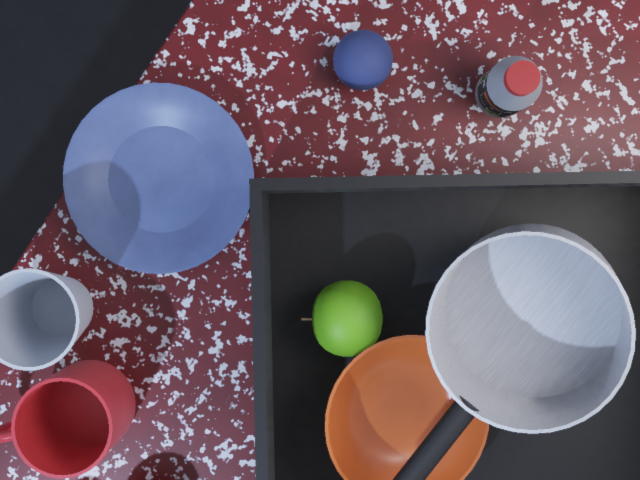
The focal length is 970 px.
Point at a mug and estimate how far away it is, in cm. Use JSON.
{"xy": [71, 419], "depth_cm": 95.9}
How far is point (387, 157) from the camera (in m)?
0.957
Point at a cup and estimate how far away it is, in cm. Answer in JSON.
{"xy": [40, 317], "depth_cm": 95.7}
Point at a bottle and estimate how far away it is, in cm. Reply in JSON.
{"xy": [509, 87], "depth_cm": 84.4}
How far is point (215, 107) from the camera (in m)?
0.935
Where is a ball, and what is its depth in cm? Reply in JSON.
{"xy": [362, 60], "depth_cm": 89.8}
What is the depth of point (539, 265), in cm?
88.2
